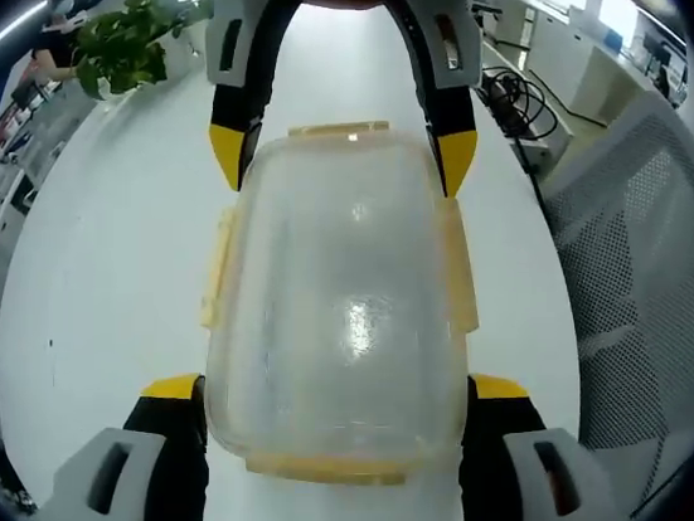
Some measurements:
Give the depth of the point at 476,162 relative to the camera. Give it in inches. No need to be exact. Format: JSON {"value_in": 9}
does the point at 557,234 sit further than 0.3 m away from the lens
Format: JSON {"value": false}
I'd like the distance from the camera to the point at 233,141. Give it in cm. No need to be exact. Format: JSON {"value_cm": 12}
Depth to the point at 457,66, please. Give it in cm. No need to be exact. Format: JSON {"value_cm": 8}
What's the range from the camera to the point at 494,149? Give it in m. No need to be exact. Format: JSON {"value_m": 0.22}
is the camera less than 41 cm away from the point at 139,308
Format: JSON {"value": true}
